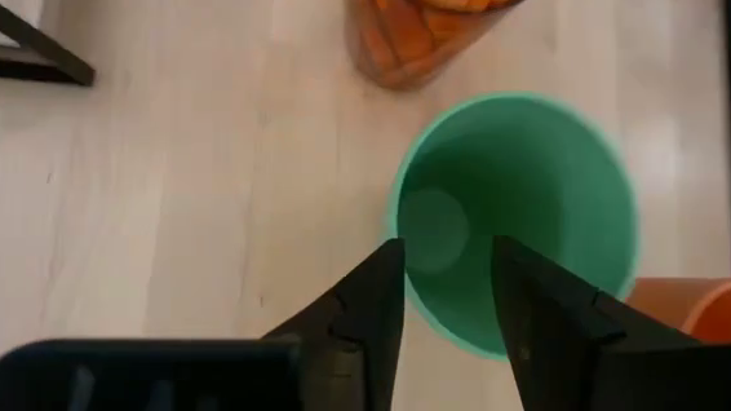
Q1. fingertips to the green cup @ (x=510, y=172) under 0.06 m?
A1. No

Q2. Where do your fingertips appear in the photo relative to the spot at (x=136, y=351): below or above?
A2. Above

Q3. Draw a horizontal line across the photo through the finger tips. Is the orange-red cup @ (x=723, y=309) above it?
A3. No

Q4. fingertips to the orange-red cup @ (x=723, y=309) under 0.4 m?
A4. Yes

